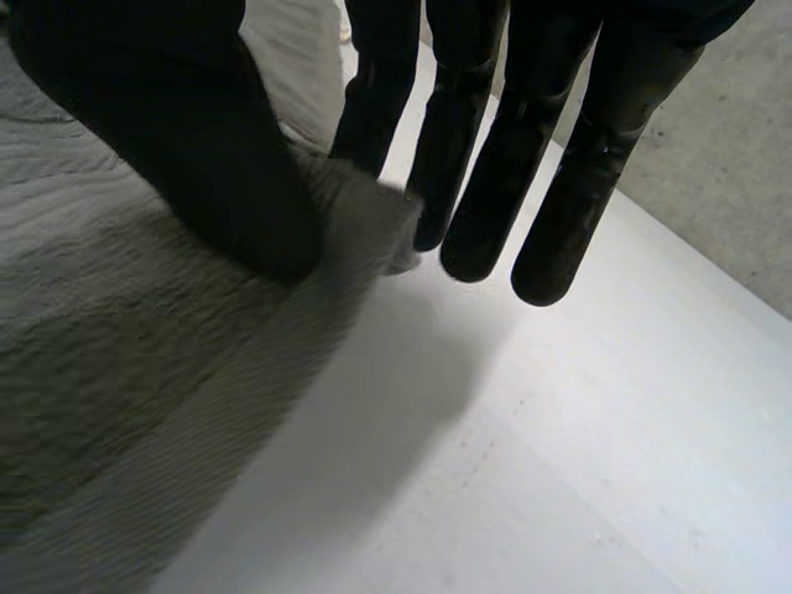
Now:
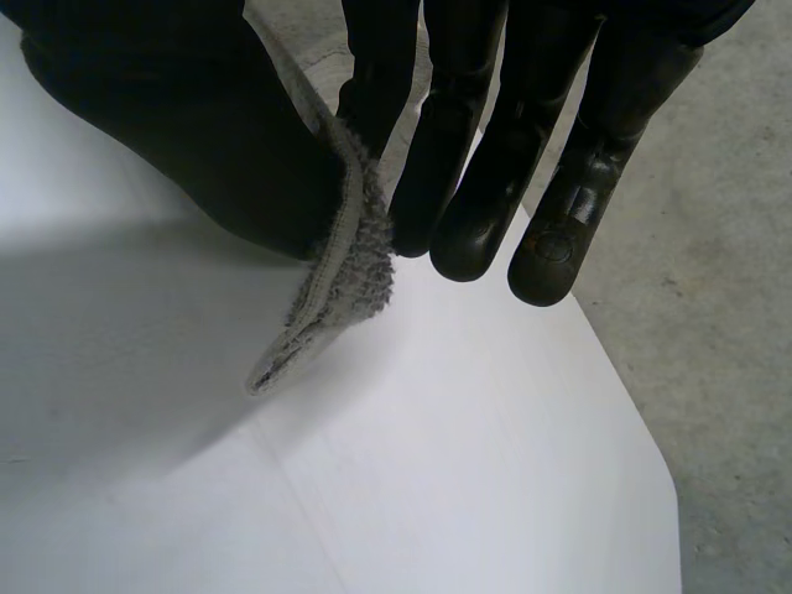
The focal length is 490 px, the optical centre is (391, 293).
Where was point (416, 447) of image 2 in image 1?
[736, 493]
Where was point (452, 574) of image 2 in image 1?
out of view
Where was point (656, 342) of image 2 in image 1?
out of view
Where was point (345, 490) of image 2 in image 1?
[719, 574]
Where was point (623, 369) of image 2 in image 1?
out of view
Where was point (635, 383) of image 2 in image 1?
out of view
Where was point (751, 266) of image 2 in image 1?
out of view
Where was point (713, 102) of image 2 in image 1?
out of view
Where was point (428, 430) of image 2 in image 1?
[731, 468]
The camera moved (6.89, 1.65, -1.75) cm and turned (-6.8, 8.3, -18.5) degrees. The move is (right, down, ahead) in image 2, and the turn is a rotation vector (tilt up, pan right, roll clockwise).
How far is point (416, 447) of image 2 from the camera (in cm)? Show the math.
In image 1: (736, 493)
Lens distortion: small
With the camera's turn undone = (736, 493) rotated by (6.8, -8.3, 18.5) degrees = (566, 492)
Shift in x = 566 − 416 = 150 px
Pixels from centre = 566 − 391 = 175 px
Depth = (focal length × move right − pixels from centre × move ahead) ÷ shift = (490 × 6.89 − 175 × (-1.75)) ÷ 150 = (3376.1 − (-306.25)) ÷ 150 = 3682.35 ÷ 150 = 24.5 cm
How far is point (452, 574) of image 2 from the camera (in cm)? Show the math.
In image 1: out of view, so can't triangulate
Depth ≈ 22.2 cm
